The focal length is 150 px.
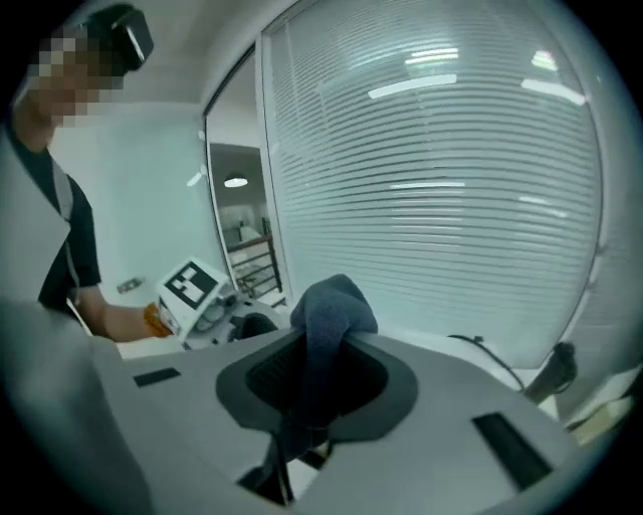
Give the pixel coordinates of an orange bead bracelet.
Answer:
[153,320]

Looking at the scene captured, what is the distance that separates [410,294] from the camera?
1.377 feet

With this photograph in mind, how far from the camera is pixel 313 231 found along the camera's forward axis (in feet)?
1.819

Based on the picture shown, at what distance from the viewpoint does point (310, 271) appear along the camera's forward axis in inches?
24.60

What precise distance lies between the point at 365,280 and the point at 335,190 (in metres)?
0.311

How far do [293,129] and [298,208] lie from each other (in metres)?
0.307

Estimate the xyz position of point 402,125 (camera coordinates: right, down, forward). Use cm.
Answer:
(20.5, -32.7, 28.8)

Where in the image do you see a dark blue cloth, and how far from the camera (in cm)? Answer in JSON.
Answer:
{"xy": [329, 308], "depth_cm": 8.7}

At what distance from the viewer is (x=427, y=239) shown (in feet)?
1.147

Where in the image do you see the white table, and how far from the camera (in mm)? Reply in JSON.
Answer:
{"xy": [438, 338], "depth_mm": 397}

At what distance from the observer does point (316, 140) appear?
434 millimetres

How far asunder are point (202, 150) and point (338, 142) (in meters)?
1.392

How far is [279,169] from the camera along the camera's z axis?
0.555 metres

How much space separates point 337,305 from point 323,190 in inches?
18.14

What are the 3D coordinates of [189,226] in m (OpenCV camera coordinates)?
(-1.109, -0.224, 1.017)

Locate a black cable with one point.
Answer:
(490, 354)

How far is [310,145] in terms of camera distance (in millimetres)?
452

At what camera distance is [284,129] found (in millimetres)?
485

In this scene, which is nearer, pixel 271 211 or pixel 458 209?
pixel 458 209

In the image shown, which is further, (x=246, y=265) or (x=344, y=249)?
(x=246, y=265)

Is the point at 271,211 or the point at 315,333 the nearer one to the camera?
the point at 315,333
